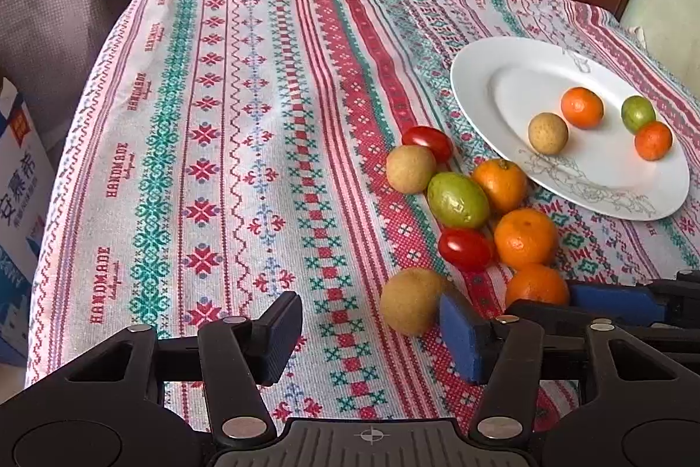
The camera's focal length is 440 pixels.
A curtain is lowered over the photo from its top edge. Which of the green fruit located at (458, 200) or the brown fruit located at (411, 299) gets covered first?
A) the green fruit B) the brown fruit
A)

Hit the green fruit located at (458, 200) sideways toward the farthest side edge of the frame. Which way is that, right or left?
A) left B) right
A)

